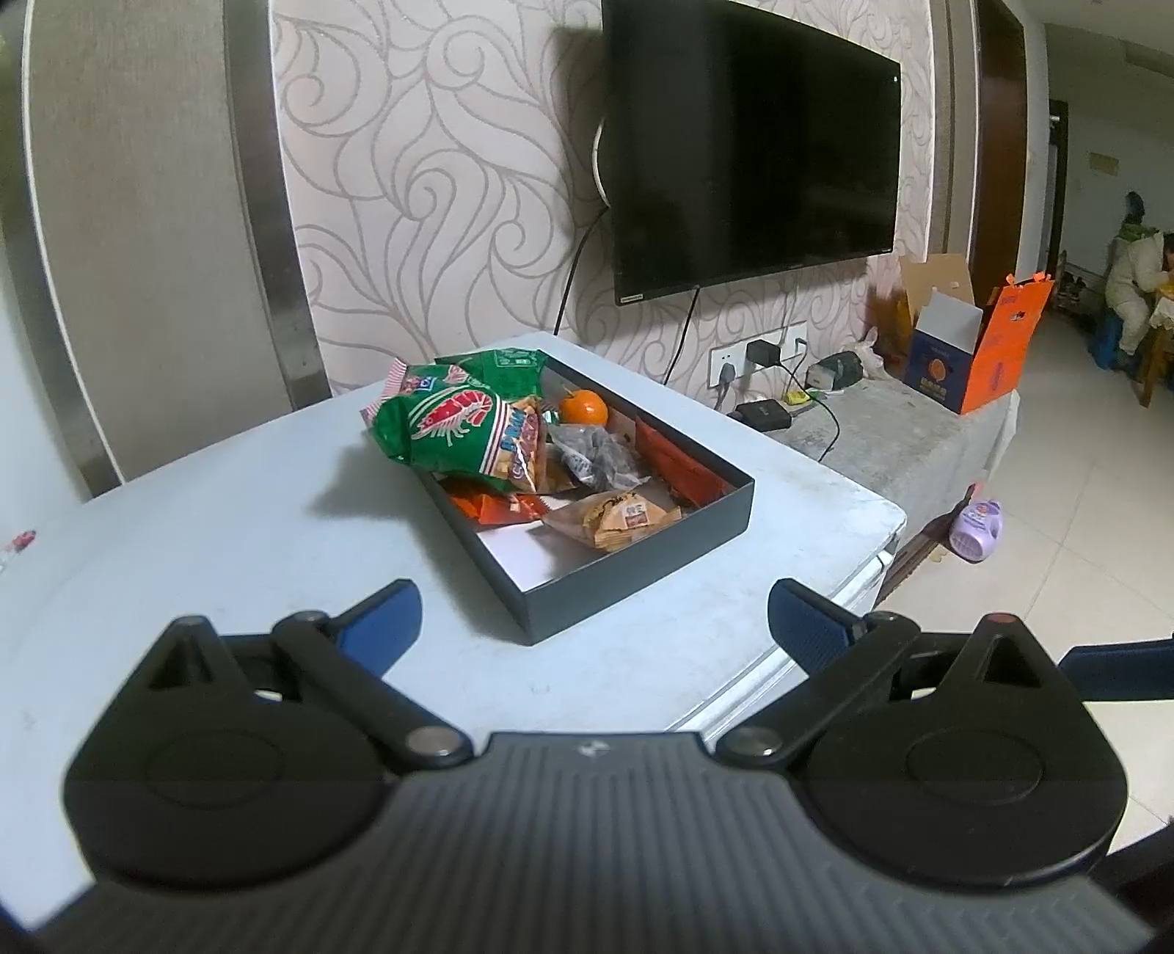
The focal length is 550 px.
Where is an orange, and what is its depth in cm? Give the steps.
Location: (580, 405)
Endpoints: (560, 406), (607, 408)
Apparent size = sqrt((607 - 560)**2 + (408 - 406)**2) = 47 px
Actual size ~ 3.9 cm
Depth = focal length * actual size / apparent size = 550 * 3.9 / 47 = 45.6 cm
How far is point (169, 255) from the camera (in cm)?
45.9
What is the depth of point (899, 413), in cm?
119.2
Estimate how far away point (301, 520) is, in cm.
39.3
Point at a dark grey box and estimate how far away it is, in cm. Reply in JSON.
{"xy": [556, 604], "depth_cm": 28.4}
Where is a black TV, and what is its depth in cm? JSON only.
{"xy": [752, 130], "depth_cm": 81.1}
